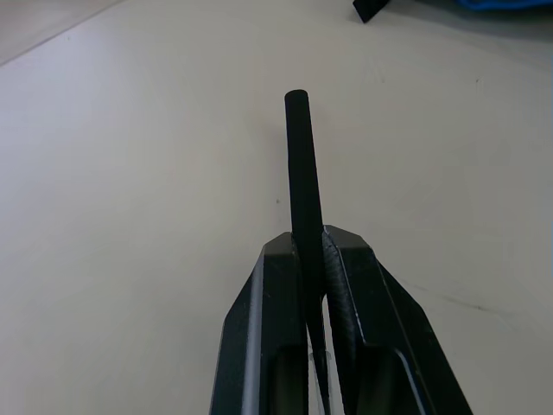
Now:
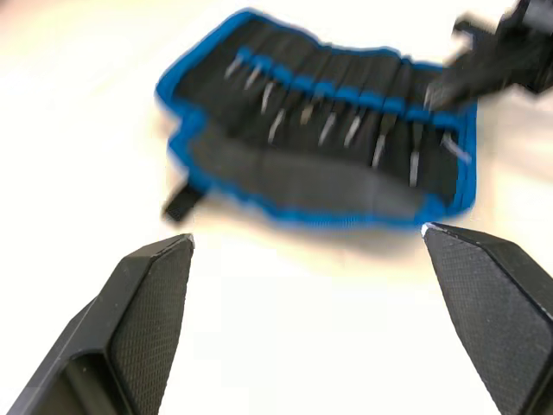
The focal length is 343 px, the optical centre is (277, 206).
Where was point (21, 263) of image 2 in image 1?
[205, 23]
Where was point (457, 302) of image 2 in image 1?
on the gripper
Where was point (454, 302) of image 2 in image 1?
on the gripper
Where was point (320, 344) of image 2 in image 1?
[463, 117]
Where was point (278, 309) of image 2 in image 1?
[425, 85]
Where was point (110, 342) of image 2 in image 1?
on the gripper
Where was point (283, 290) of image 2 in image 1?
[433, 73]
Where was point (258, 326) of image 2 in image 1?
[403, 92]
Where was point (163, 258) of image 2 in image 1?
on the gripper
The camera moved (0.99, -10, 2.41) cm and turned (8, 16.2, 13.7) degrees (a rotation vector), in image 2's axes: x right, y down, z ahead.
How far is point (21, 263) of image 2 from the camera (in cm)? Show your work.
In image 1: (205, 23)
Lens distortion: small
Without the rotation = (205, 23) rotated by (-8, -16.2, -13.7) degrees = (63, 97)
Parallax in y = 97 - 263 = -166 px
Pixels from centre = 97 - 206 = -109 px
Depth = (focal length × move down - pixels from centre × move ahead) / parallax = (343 × (-10) - (-109) × 2.41) / (-166) = (-3430 - (-262.69)) / (-166) = -3167.31 / (-166) = 19.1 cm
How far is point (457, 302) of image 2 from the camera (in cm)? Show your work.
In image 1: it moves with the camera, so can't triangulate
Depth by eye ≈ 8.4 cm
